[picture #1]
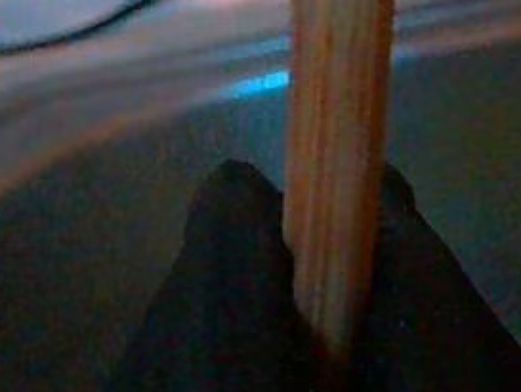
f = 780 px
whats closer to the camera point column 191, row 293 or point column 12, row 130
Point column 191, row 293.
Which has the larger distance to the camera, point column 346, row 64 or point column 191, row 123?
Point column 191, row 123.
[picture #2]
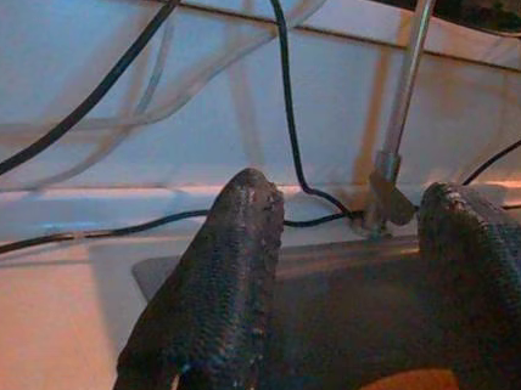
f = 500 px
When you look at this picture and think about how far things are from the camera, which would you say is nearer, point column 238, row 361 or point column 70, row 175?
Point column 238, row 361.
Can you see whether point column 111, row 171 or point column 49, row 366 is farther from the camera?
Point column 111, row 171.
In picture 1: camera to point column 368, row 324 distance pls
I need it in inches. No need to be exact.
3 in.
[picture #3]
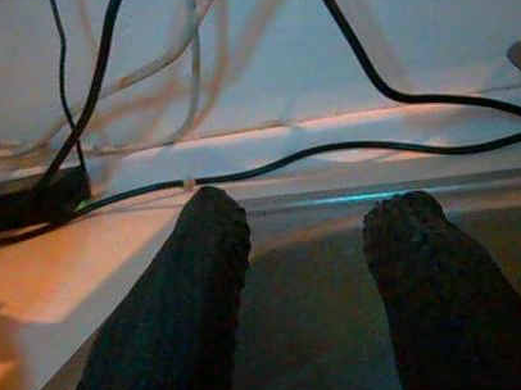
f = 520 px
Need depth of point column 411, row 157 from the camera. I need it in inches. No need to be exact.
14 in.
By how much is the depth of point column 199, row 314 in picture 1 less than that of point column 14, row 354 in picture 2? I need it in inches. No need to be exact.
9 in.
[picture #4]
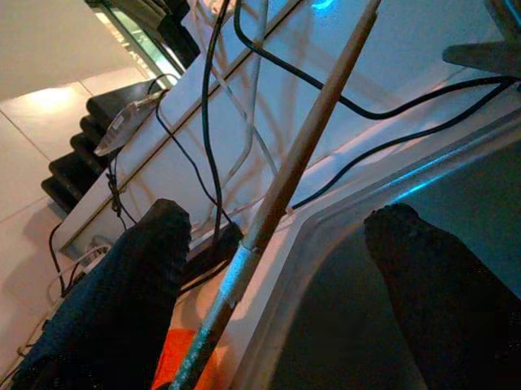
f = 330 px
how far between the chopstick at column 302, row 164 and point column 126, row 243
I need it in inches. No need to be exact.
2 in.
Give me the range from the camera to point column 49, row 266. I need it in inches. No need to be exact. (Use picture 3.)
14 in.
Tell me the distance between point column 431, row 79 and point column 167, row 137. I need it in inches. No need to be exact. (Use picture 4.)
14 in.
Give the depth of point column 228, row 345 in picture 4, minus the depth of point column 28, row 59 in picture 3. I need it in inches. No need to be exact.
-6 in.
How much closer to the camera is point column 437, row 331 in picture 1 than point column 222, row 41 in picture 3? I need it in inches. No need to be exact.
13 in.
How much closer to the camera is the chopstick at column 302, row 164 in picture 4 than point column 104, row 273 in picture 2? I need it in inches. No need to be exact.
12 in.
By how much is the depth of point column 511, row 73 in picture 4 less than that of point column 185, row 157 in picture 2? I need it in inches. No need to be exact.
9 in.
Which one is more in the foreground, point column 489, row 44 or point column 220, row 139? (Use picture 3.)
Point column 489, row 44.
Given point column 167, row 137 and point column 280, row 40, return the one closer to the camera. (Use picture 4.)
Point column 280, row 40.
